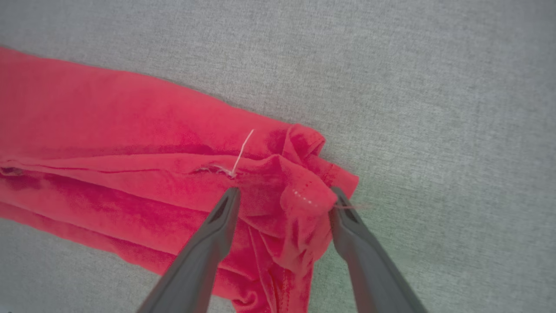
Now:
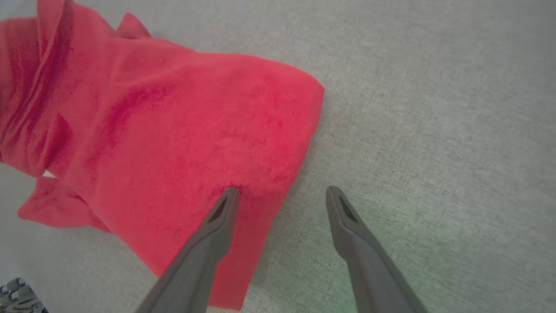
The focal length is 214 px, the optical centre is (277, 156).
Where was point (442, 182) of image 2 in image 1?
[326, 116]
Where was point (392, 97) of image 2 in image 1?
[272, 40]
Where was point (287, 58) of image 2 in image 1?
[162, 23]
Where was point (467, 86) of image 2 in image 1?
[344, 11]
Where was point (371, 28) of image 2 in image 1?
out of view
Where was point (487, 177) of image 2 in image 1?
[367, 100]
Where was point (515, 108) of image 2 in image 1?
[392, 22]
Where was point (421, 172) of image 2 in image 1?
[307, 110]
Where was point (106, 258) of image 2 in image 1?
[51, 268]
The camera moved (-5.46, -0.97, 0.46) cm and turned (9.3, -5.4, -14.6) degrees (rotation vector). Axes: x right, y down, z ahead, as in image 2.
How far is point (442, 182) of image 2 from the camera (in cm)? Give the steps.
Match in image 1: (326, 116)
Lens distortion: small
Without the rotation = (326, 116) rotated by (-9.3, 5.4, 14.6) degrees = (351, 167)
Disparity in x = 351 - 442 = -91 px
Pixels from centre = 351 - 277 = 74 px
Depth = (focal length · move right - pixels from centre · move ahead) / disparity = (214 · (-5.46) - 74 · 0.46) / (-91) = (-1168.44 - 34.04) / (-91) = -1202.48 / (-91) = 13.2 cm
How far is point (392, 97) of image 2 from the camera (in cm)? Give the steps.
Match in image 1: (272, 40)
Lens distortion: small
Without the rotation = (272, 40) rotated by (-9.3, 5.4, 14.6) degrees = (315, 85)
Disparity in x = 315 - 392 = -77 px
Pixels from centre = 315 - 277 = 38 px
Depth = (focal length · move right - pixels from centre · move ahead) / disparity = (214 · (-5.46) - 38 · 0.46) / (-77) = (-1168.44 - 17.48) / (-77) = -1185.92 / (-77) = 15.4 cm
